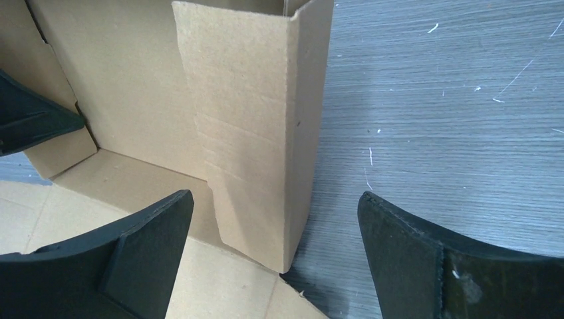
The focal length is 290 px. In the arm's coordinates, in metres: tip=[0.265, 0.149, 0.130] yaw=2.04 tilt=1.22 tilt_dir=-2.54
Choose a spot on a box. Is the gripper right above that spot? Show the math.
Box: at (140, 62)
Spot straight below the gripper: (279, 201)
Error right in the picture: about -0.110 m
Error up in the picture: about 0.113 m
Picture right, in the arm's axes = (cos(yaw), sin(yaw)) = (cos(2.04), sin(2.04)) = (-0.452, 0.892)
Picture up, in the arm's axes = (-sin(yaw), cos(yaw)) = (-0.892, -0.452)
Move = error right * picture right + error up * picture up = -0.110 * (-0.452, 0.892) + 0.113 * (-0.892, -0.452) = (-0.051, -0.149) m
Goal = tip + move = (0.265, 0.149) + (-0.051, -0.149) = (0.214, 0.000) m
Length of the move = sqrt((-0.051)^2 + (-0.149)^2) = 0.157 m
Lined up (within 0.02 m)? 0.157 >= 0.02, so no
